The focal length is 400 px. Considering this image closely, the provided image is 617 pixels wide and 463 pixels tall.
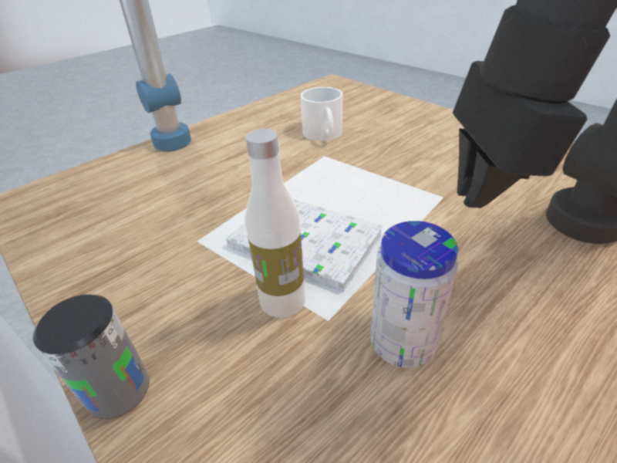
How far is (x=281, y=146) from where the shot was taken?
2.812 feet

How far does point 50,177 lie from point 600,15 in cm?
88.8

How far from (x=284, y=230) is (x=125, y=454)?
0.263 m

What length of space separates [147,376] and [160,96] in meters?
0.573

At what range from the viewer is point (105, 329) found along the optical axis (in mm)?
351

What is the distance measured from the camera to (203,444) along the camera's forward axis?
384 mm

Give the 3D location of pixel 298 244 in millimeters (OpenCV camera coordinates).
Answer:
(-11, 14, 446)

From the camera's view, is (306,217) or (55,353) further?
(306,217)

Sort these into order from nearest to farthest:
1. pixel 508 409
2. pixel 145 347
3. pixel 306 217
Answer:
pixel 508 409 < pixel 145 347 < pixel 306 217

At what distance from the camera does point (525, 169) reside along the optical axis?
30.0 cm

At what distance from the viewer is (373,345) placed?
0.448m

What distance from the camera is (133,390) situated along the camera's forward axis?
40.3 centimetres

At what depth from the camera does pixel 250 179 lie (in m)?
0.758

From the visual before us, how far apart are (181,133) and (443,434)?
73.8 cm

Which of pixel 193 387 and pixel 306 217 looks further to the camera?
pixel 306 217

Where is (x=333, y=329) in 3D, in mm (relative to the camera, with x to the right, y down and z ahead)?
(30, 118, 482)

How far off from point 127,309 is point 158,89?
0.472 meters

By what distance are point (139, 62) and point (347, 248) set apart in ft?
1.791

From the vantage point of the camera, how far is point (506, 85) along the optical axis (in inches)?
11.49

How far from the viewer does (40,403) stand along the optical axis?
0.751 meters

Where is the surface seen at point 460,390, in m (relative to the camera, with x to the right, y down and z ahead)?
(0.158, 0.165, 0.415)

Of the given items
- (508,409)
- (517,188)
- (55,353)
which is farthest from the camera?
(517,188)
